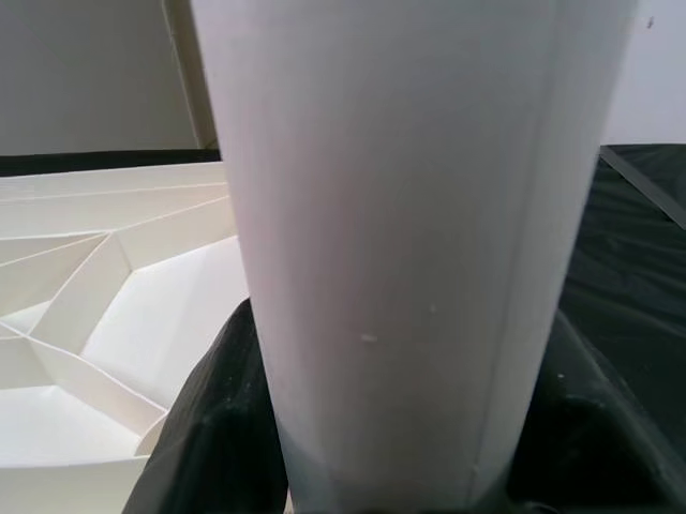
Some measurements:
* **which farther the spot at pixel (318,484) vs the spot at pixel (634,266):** The spot at pixel (634,266)
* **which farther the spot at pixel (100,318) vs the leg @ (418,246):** The spot at pixel (100,318)
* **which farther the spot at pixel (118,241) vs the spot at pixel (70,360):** The spot at pixel (118,241)
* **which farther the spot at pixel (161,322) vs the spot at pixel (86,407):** The spot at pixel (161,322)
